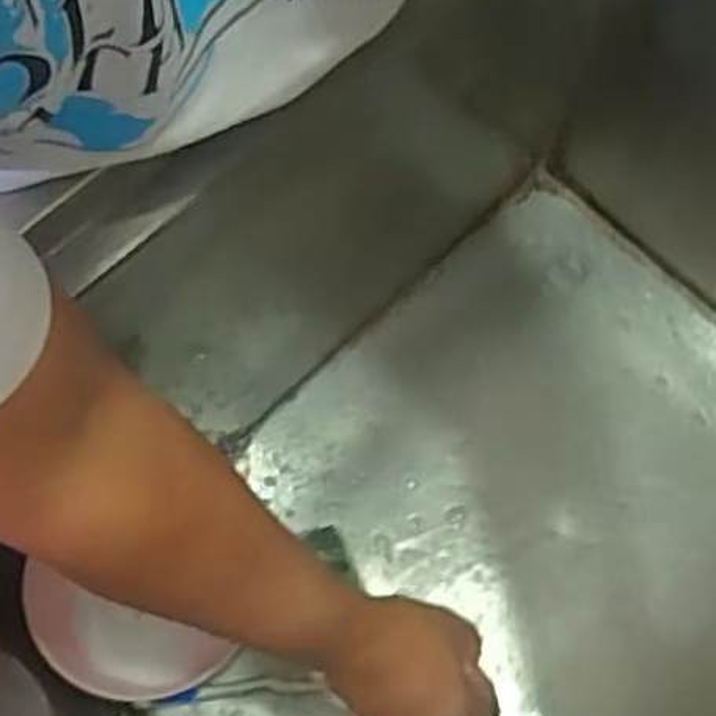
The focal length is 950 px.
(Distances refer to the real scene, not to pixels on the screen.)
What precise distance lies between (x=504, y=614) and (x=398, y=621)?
29.8 centimetres

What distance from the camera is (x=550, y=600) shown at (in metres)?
0.785

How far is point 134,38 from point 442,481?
56.9 cm

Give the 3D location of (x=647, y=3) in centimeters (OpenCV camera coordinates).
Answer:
(20.9, -25.4, 69.8)

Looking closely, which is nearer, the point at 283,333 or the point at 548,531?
the point at 548,531

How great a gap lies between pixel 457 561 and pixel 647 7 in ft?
1.485

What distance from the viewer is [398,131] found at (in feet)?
2.291

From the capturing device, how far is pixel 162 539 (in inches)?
15.00

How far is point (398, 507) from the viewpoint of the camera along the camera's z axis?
0.809m

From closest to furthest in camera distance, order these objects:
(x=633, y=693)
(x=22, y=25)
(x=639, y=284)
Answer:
(x=22, y=25) → (x=633, y=693) → (x=639, y=284)

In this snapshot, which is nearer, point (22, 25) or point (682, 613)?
point (22, 25)

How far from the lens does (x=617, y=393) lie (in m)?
0.848

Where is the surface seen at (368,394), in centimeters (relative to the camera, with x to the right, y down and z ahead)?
(0.9, 3.4, 84.2)

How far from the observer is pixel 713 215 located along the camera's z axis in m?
0.808

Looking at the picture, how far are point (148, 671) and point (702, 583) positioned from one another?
467 mm

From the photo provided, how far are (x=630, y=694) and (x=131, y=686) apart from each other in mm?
404

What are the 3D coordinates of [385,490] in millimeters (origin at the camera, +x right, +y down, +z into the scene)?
(24, 115, 815)

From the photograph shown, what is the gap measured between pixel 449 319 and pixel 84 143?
528 mm

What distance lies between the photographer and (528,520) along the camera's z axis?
808mm

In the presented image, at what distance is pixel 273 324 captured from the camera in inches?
35.54

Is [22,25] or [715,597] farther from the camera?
[715,597]

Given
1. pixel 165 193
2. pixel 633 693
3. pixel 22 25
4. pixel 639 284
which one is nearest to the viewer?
pixel 22 25

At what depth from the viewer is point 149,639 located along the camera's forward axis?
63.5 cm
